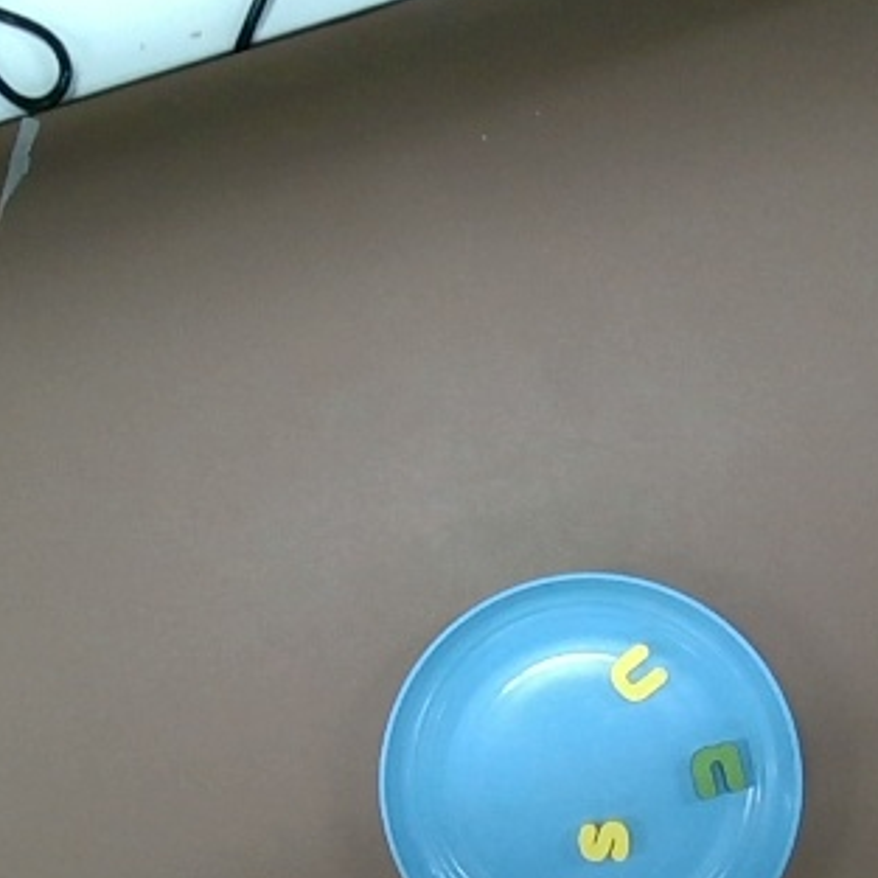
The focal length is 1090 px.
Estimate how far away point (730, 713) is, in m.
0.523
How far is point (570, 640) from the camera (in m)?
0.529
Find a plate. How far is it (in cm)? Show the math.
Position in the image: (590, 744)
Edges: (382, 782), (800, 782)
Apparent span = 800 - 382 = 418 px
Real span: about 19.7 cm
Depth = focal length * real span / apparent span = 1090 * 19.7 / 418 = 51.4 cm
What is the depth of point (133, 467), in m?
0.544
